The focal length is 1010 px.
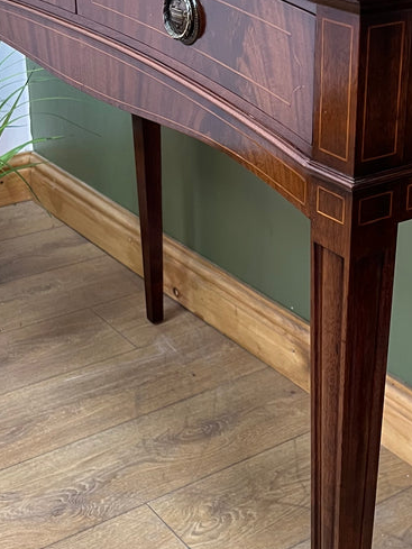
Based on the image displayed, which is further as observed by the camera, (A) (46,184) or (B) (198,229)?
(A) (46,184)

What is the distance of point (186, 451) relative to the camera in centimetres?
153

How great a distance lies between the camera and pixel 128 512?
1415 mm

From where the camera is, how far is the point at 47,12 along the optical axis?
1.09 m

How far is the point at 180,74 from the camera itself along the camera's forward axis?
0.89 metres

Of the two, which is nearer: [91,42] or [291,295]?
[91,42]

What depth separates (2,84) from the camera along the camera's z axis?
2294 millimetres

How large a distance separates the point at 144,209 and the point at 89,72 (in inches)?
28.0

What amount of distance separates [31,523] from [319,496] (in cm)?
67

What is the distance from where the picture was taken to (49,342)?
1.84m

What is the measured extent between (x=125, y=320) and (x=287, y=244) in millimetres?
424

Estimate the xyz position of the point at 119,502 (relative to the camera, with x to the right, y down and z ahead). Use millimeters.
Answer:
(-119, 316, 1436)

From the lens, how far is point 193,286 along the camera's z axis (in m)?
1.88

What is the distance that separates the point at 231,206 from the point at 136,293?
1.14 ft

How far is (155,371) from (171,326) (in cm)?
15

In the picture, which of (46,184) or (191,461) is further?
(46,184)

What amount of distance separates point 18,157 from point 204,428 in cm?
108

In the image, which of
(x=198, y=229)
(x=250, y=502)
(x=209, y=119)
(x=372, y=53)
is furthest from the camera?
(x=198, y=229)

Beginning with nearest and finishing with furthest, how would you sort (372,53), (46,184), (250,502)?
(372,53), (250,502), (46,184)

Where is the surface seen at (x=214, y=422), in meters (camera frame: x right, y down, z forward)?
(0.02, 0.23, 1.59)

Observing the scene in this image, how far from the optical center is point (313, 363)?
789mm

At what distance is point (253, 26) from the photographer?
2.47 ft

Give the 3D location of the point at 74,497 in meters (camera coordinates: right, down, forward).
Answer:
(-0.18, 0.31, 1.45)
